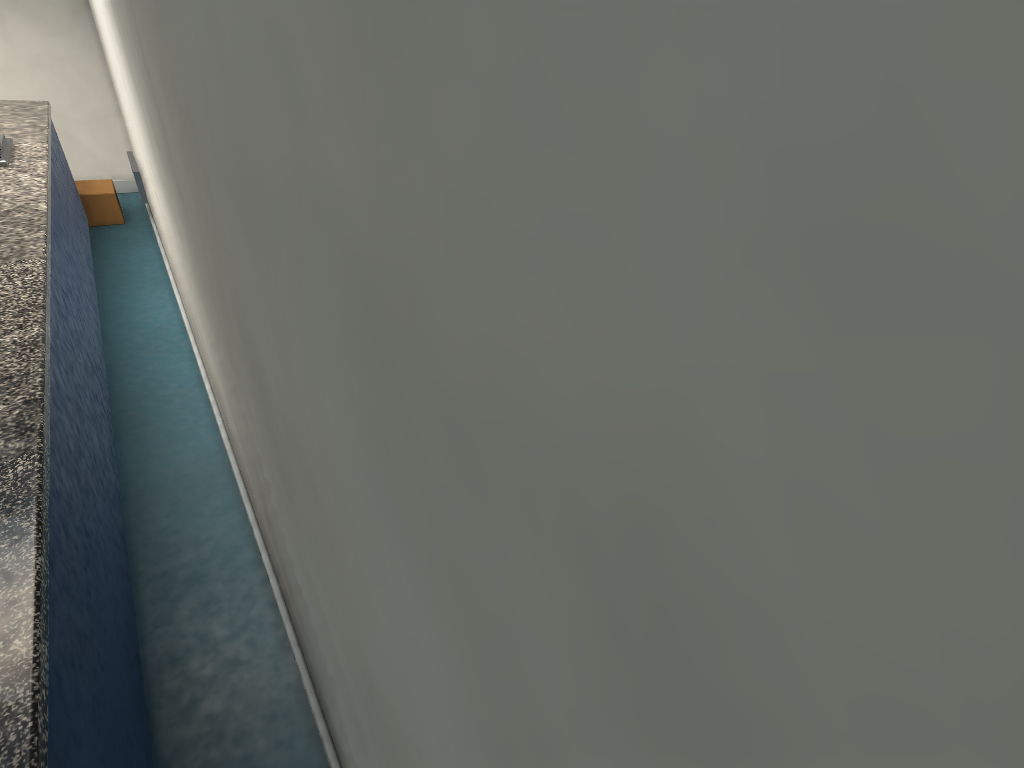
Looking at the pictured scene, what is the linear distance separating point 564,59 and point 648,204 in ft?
0.12

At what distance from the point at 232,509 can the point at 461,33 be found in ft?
7.88

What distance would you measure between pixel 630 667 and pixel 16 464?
1.54m

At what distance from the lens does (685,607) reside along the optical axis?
4.49 inches

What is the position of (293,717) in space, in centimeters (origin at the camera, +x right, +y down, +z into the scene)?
(-66.8, 102.0, 158.7)

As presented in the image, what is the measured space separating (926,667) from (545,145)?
4.48 inches

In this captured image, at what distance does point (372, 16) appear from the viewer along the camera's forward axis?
16.6cm

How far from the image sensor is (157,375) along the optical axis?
9.034 feet

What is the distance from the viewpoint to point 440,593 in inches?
10.38

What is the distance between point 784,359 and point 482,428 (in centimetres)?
11.0

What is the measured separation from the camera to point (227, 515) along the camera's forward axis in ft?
6.97

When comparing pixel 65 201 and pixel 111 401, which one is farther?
pixel 65 201

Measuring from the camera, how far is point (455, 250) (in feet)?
0.52

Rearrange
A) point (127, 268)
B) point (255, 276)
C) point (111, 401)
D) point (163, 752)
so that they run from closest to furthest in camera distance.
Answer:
point (255, 276) → point (163, 752) → point (111, 401) → point (127, 268)

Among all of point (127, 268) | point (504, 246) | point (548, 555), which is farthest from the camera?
point (127, 268)

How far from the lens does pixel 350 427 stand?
33.6cm

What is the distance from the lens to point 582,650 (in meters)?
0.16

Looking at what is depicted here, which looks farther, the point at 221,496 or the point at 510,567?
the point at 221,496

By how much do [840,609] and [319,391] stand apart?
366 millimetres

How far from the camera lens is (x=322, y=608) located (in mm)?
795

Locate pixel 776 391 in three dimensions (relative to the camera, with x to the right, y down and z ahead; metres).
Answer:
(0.042, 0.001, 0.083)

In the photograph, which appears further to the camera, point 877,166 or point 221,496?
point 221,496

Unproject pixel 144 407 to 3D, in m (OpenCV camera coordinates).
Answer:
(-1.809, 0.116, 2.554)
